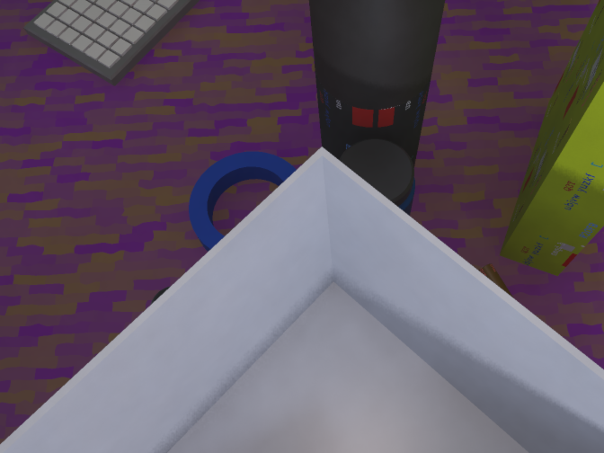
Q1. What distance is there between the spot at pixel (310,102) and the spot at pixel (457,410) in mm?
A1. Approximately 331 mm.

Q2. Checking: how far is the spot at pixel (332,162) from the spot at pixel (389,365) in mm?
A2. Approximately 232 mm.

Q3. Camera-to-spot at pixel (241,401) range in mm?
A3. Approximately 500 mm.

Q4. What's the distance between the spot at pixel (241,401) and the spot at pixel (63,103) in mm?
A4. Approximately 366 mm.

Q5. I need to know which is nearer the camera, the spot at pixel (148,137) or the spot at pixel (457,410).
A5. The spot at pixel (457,410).

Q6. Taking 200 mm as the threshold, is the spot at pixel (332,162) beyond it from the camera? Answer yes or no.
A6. Yes.

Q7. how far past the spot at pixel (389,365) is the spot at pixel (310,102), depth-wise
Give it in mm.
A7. Approximately 119 mm.

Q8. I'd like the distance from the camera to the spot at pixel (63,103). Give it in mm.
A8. Approximately 644 mm.

